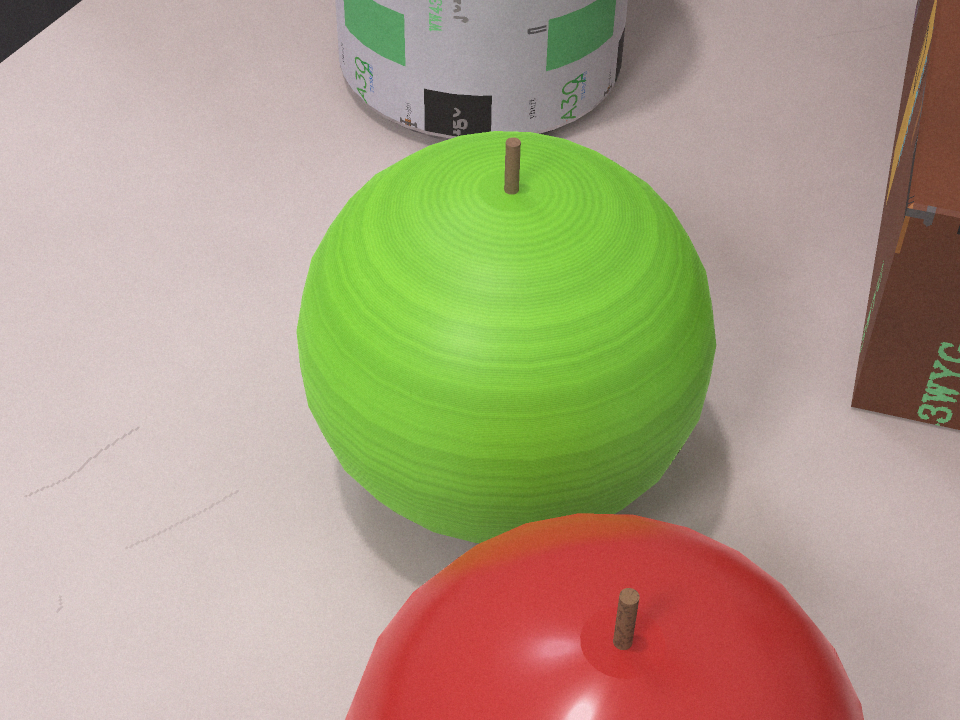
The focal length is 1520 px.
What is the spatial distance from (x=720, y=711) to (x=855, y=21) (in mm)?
276

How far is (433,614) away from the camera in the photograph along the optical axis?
8.23 inches

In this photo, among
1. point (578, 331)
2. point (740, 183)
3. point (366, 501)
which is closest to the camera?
point (578, 331)

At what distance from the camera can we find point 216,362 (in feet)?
1.071

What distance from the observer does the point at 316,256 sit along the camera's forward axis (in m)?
0.274

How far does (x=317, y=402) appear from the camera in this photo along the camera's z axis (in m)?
0.269

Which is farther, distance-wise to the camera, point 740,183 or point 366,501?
point 740,183

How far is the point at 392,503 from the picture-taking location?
271 millimetres

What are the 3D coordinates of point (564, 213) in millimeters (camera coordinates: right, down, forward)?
(14, -25, 255)

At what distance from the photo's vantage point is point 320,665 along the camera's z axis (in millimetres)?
275

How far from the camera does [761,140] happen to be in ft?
1.253

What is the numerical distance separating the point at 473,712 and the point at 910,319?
0.474ft

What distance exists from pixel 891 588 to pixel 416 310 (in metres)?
0.110

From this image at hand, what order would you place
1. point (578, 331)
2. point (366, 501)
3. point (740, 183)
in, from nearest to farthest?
point (578, 331) < point (366, 501) < point (740, 183)

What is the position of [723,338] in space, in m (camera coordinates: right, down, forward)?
(0.053, -0.005, 0.334)

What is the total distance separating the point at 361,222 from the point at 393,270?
0.049ft

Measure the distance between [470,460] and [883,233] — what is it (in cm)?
13.4

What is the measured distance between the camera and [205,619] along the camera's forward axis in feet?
0.923

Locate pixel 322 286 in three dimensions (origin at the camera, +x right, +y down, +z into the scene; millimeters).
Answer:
(-27, -13, 265)

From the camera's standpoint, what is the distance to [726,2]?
42.4cm

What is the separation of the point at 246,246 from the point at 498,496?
0.399 feet

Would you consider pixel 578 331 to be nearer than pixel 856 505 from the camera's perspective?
Yes
